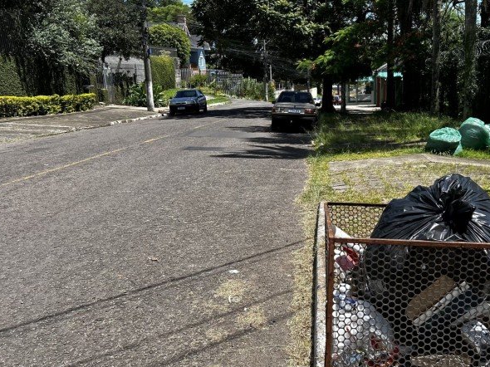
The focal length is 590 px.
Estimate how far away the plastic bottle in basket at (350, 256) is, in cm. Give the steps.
Endpoints: (340, 227), (342, 280)
Physical size ≈ 26.0 cm
Size in the image = √((342 - 340)² + (280 - 227)²) = 53 px
Distance from the camera = focal length × physical size / size in the image = 590 × 26.0 / 53 = 289.4 cm
